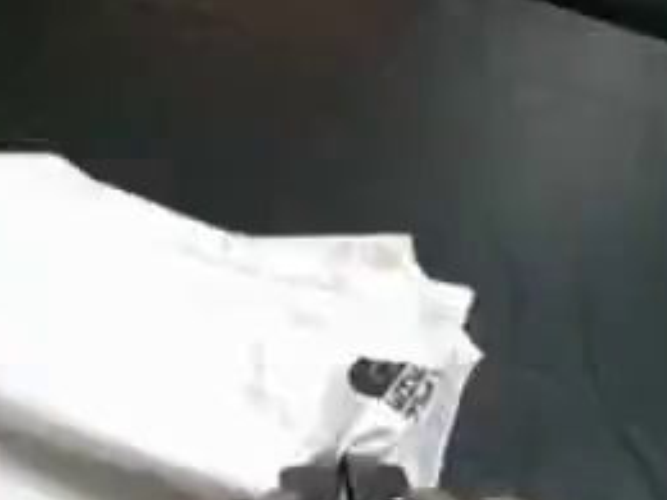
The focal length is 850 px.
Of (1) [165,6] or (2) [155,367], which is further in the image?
(1) [165,6]

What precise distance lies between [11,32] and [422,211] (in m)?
0.221

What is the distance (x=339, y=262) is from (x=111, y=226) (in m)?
0.084

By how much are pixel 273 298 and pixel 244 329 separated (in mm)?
19

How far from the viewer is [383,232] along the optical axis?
35.9cm

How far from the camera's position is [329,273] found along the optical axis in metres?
0.308

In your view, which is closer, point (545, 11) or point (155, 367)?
point (155, 367)

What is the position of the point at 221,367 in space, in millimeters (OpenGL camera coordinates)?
(-34, -36, -256)

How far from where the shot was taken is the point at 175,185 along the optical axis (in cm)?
35.4

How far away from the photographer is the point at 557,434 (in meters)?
0.296

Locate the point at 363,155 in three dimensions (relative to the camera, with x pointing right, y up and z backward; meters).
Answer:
(0.013, 0.044, -0.396)

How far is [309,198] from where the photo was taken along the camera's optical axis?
1.200 ft

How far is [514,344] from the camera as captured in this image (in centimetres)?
32.5

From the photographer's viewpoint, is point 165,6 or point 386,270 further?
point 165,6

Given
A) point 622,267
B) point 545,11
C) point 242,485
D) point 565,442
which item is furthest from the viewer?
point 545,11

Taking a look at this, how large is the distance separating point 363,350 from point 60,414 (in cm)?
9.8

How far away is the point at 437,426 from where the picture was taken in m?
0.267

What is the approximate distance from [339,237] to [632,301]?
0.129 m

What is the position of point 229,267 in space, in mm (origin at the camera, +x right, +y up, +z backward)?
(-37, -6, -298)

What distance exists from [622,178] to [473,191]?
0.085m

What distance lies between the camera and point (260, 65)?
0.435 metres

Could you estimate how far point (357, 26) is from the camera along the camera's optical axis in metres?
0.483

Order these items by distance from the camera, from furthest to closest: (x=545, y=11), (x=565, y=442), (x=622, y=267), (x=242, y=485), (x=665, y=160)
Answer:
1. (x=545, y=11)
2. (x=665, y=160)
3. (x=622, y=267)
4. (x=565, y=442)
5. (x=242, y=485)
